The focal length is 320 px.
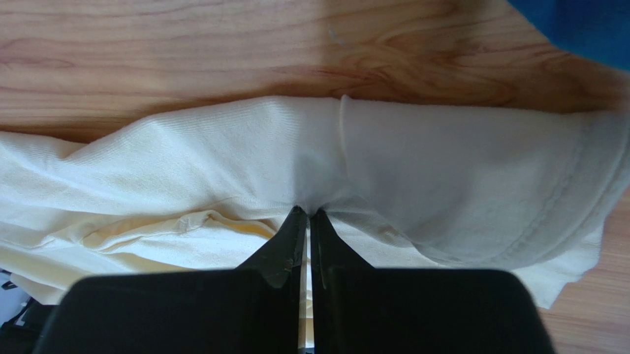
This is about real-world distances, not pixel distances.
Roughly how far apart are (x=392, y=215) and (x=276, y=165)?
44mm

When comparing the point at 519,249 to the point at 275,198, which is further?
the point at 275,198

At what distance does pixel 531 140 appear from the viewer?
3.17 inches

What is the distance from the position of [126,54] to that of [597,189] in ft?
0.437

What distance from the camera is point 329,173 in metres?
0.108

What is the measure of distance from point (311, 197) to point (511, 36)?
79 millimetres

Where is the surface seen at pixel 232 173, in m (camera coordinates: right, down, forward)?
(-0.030, -0.001, 0.120)

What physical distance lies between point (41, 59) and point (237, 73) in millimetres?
63

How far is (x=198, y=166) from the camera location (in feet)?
0.397

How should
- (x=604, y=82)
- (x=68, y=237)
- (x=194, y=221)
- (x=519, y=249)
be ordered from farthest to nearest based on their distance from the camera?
(x=68, y=237)
(x=194, y=221)
(x=519, y=249)
(x=604, y=82)

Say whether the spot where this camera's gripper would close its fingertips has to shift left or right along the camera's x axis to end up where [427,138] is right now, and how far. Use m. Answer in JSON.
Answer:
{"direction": "right", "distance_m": 0.033}

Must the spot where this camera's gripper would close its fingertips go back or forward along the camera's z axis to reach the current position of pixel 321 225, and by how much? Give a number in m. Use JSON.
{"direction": "back", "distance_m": 0.033}

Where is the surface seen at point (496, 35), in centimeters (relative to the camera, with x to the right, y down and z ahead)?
(3.9, -3.0, 6.7)

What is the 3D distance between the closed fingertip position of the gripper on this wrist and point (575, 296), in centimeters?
17.0

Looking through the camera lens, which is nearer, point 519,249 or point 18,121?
point 519,249

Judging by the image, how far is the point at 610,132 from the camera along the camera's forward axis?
7.5cm

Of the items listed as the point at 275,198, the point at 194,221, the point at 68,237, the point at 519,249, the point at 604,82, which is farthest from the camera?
the point at 68,237

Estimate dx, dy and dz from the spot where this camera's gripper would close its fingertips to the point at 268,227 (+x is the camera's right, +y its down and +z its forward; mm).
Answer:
(-20, 8, 6)

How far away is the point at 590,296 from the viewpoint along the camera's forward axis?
0.183 metres

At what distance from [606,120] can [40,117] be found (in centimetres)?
18.4

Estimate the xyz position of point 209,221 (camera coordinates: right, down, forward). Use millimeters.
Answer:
(-49, 22, 152)

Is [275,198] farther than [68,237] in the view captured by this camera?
No

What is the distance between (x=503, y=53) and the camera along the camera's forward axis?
2.74 inches

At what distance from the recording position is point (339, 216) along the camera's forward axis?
127 millimetres

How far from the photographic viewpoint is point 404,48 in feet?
0.239

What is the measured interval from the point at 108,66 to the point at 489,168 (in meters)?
0.115

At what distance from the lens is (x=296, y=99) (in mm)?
92
